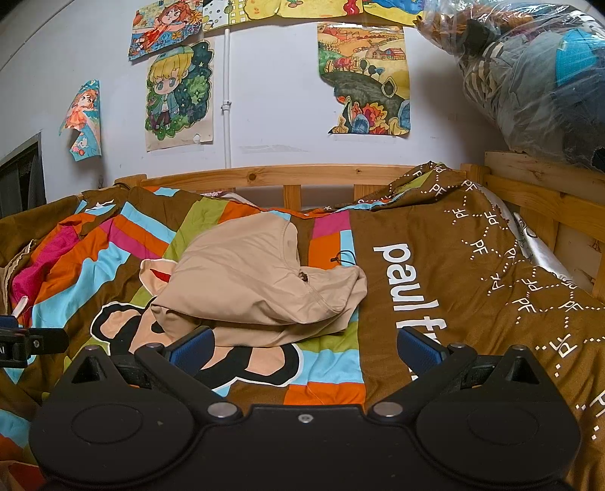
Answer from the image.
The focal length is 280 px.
the surface at (334, 399) depth (from camera): 10.5 inches
the surface at (383, 254) depth (from camera): 20.6 inches
the surface at (455, 185) depth (from camera): 20.9 inches
the surface at (266, 290) depth (from camera): 14.0 inches
the surface at (498, 105) depth (from camera): 16.5 inches
